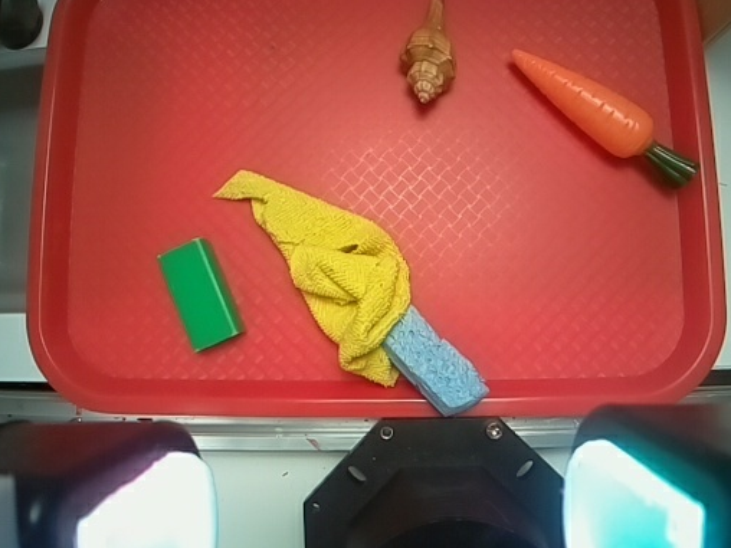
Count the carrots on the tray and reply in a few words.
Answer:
One carrot
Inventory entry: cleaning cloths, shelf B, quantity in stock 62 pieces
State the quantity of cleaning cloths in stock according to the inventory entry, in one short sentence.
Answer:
There are 62 pieces in stock.
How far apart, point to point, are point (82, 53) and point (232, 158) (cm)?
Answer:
12.7 centimetres
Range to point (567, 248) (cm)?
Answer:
27.7 centimetres
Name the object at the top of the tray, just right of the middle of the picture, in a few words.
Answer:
A spiral seashell
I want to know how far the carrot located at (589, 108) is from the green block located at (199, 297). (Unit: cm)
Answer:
24.9 centimetres
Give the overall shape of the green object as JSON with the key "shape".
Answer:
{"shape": "rectangular block"}
